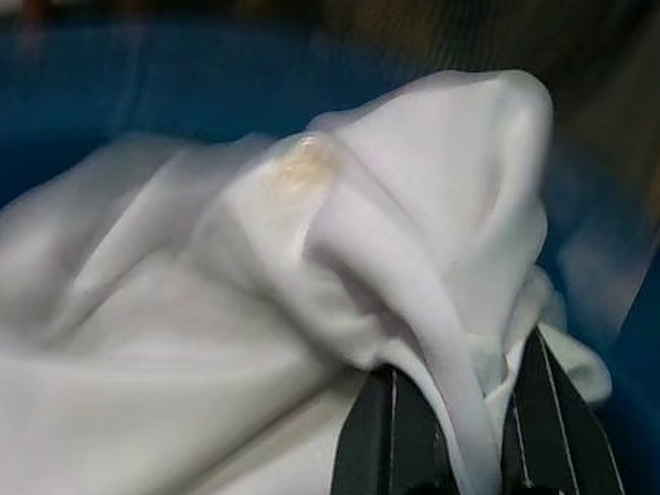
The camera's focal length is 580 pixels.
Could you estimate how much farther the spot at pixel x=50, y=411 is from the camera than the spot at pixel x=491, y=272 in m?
0.046
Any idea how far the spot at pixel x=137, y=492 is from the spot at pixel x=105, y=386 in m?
0.033
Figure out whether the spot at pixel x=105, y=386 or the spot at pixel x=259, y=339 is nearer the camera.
spot at pixel x=259, y=339
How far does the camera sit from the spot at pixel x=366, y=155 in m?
0.108
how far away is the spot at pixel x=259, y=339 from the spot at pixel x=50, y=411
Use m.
0.054
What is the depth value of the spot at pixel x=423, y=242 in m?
0.092
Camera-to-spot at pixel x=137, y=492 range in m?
0.109
